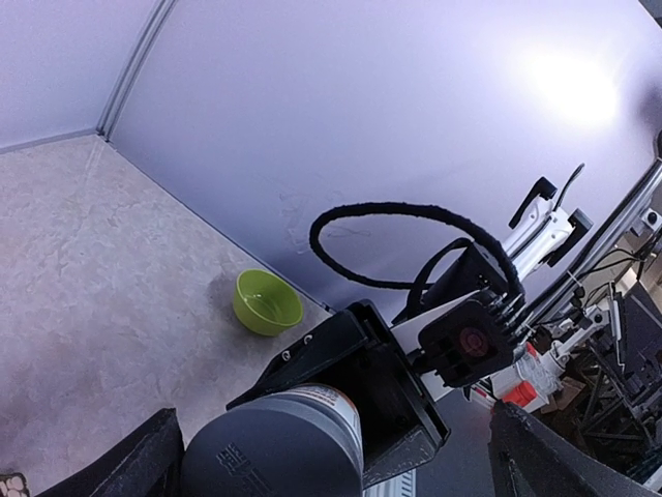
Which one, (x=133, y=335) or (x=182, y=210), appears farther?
(x=182, y=210)

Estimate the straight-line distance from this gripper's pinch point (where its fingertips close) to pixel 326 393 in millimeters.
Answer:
49

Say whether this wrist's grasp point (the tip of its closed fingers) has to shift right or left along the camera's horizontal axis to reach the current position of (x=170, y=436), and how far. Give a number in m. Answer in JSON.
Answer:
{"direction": "left", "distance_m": 0.046}

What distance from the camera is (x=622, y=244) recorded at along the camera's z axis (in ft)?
2.015

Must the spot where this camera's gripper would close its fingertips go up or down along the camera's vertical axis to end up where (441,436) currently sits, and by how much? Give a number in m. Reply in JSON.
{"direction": "down", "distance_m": 0.056}

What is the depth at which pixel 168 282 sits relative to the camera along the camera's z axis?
490 mm

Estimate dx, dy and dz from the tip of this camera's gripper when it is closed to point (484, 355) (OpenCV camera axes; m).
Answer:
(0.065, -0.004, 0.052)

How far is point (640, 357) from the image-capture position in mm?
2633

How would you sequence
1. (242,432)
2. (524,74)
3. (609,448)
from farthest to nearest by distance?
1. (609,448)
2. (524,74)
3. (242,432)

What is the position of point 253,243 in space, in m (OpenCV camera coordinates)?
(-0.167, -0.011, 0.767)

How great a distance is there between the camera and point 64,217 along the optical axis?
0.433 metres

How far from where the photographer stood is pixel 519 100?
1.887 ft

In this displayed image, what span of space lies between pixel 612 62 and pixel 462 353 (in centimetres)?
73.0

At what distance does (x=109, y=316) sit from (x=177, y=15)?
2.012 ft

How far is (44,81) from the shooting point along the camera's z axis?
1.465 feet

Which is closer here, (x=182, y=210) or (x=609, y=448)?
(x=182, y=210)

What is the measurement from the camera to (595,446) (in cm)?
234.7

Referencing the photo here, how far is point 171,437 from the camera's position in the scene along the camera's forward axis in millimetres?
87

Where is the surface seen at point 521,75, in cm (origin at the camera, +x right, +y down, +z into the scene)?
(34.7, -31.8, 55.6)

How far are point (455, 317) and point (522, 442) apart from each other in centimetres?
8.3

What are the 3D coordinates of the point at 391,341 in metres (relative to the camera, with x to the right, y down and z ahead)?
(0.033, 0.052, 0.201)

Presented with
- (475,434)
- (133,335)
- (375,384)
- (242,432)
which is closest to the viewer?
(242,432)

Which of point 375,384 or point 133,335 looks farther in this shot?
point 133,335

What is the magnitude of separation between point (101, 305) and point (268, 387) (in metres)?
0.333

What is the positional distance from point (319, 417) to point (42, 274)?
16.98 inches

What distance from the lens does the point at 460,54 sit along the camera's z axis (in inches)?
22.23

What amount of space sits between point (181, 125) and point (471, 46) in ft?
1.944
